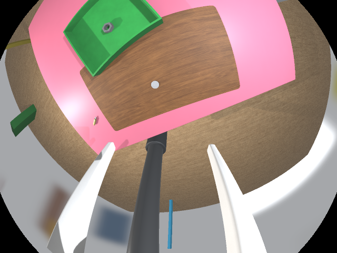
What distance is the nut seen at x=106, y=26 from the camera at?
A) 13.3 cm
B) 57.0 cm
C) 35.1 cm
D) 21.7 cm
D)
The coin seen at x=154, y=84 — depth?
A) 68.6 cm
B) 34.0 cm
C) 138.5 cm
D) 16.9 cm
B)
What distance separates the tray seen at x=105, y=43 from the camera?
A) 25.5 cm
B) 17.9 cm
A)
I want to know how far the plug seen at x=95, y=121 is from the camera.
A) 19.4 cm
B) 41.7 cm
B)
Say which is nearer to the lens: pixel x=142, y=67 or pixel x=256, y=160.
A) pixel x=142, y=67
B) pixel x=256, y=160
A)
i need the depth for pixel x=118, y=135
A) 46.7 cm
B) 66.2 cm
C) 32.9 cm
A)
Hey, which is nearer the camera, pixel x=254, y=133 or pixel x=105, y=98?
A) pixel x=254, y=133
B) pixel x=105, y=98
B)
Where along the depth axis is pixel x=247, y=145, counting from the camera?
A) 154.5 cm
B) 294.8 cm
A)
